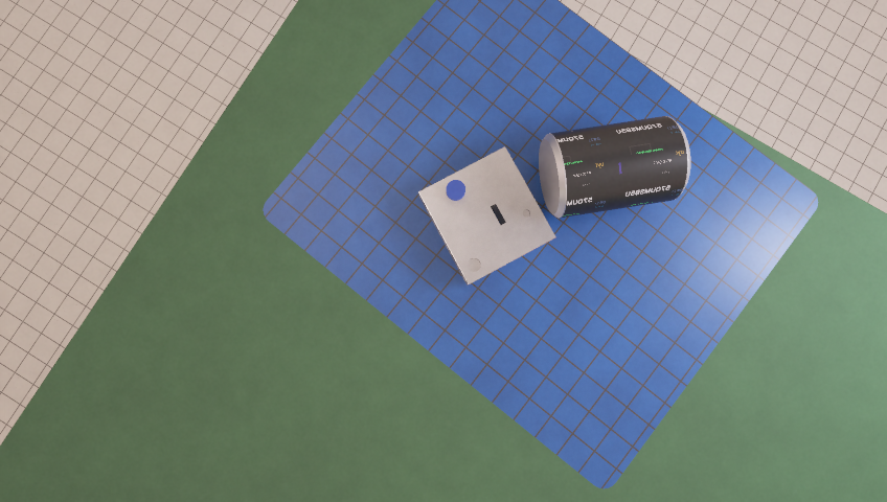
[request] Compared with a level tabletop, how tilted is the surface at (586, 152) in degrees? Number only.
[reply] 12
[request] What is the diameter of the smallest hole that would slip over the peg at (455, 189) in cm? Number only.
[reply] 1.8
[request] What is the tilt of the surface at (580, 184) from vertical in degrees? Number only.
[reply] 62
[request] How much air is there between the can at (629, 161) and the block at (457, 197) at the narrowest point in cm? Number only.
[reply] 0.6
